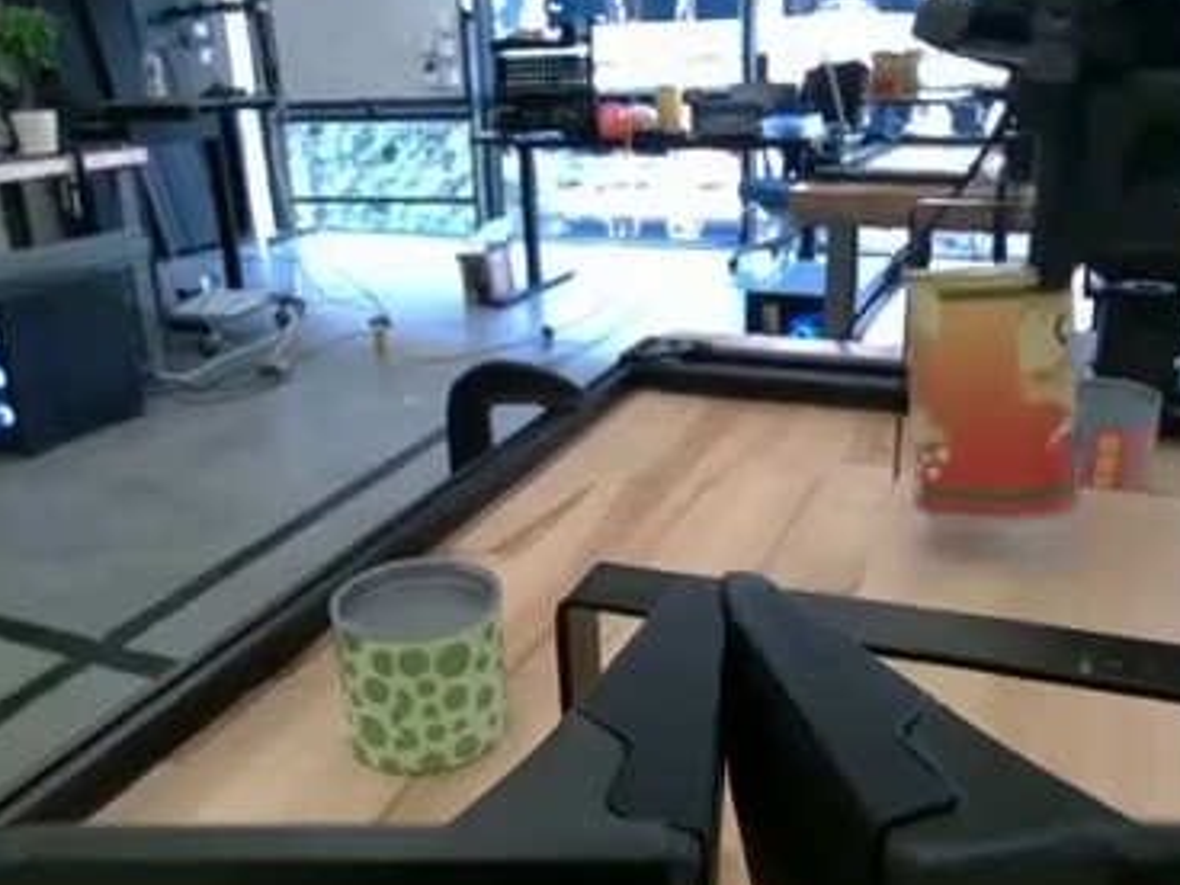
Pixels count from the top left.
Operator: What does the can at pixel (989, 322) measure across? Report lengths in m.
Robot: About 0.061 meters
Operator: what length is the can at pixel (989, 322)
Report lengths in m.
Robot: About 0.102 meters
